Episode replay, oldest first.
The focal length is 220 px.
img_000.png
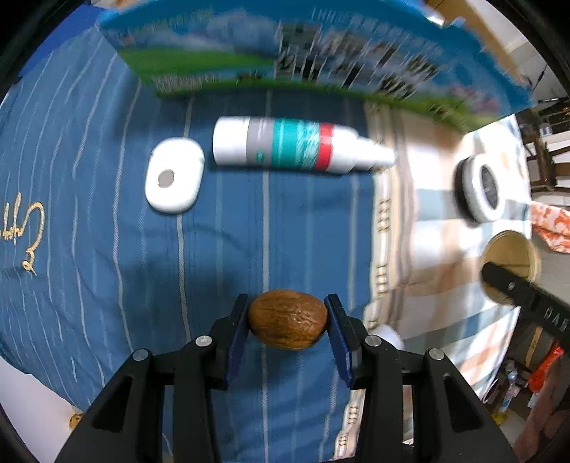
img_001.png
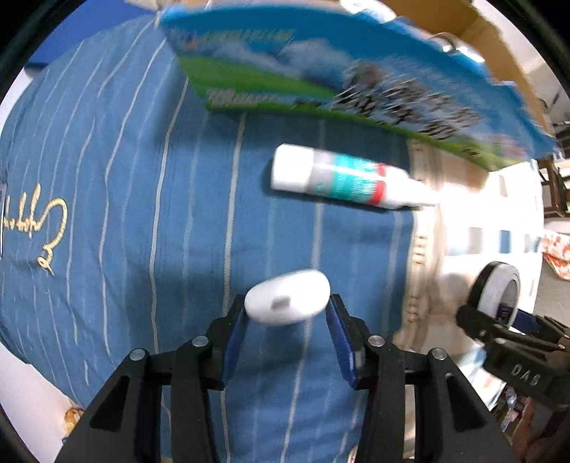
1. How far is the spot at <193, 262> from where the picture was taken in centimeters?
15.5 centimeters.
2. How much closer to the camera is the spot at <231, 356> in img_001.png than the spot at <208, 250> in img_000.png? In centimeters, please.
7.3 centimeters.
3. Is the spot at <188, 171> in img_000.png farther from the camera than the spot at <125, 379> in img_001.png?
Yep.
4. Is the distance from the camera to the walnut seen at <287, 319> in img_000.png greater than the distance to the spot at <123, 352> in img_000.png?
Nope.
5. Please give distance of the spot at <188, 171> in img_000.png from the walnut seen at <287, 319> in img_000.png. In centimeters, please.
11.2 centimeters.
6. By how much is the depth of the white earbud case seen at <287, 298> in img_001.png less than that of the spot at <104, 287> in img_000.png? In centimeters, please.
3.9 centimeters.
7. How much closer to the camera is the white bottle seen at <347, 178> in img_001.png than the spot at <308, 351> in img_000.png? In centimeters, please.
2.6 centimeters.
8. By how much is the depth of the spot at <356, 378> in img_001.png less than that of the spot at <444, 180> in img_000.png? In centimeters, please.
9.9 centimeters.
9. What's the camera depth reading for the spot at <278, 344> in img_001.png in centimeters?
15.6 centimeters.
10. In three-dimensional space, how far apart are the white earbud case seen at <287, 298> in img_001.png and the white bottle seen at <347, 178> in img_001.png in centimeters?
8.4 centimeters.
